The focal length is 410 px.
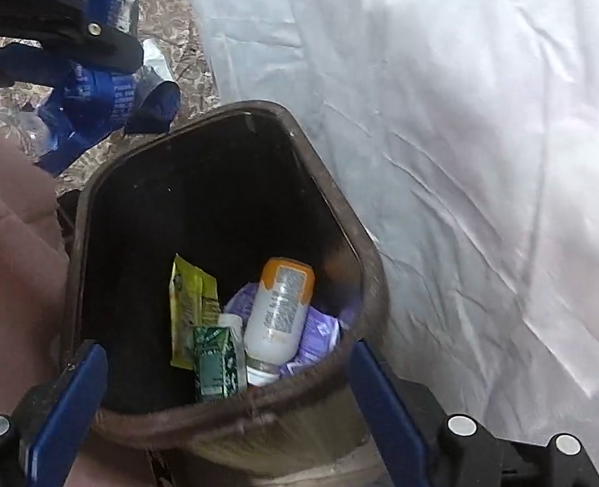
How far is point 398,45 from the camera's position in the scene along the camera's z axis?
20.4cm

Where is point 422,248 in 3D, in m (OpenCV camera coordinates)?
(0.089, 0.004, 0.283)

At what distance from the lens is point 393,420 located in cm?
8.6

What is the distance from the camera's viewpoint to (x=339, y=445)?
363 mm

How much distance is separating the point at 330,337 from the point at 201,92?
618 millimetres

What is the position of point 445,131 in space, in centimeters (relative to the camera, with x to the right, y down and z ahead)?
(8.0, -5.9, 20.2)

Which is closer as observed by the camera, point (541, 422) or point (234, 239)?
point (541, 422)

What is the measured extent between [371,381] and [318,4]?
0.27 meters

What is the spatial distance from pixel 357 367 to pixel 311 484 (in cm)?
40.0

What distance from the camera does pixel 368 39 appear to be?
0.23m

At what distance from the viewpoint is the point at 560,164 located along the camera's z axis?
0.14 metres

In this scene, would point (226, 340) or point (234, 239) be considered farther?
point (234, 239)

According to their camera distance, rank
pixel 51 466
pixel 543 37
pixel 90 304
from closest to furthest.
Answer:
pixel 51 466 → pixel 543 37 → pixel 90 304

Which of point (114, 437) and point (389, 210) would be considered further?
point (389, 210)

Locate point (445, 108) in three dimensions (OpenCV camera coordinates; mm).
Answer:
(78, -68, 193)

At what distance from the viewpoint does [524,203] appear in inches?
6.59

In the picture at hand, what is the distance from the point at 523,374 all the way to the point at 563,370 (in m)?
0.04

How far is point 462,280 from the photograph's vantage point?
0.24 m

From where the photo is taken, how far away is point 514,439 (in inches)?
8.91

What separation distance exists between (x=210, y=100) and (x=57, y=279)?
662mm

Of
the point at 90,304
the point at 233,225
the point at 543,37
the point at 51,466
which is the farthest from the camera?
the point at 233,225

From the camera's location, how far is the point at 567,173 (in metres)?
0.14

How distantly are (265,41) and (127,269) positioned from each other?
28.5 cm
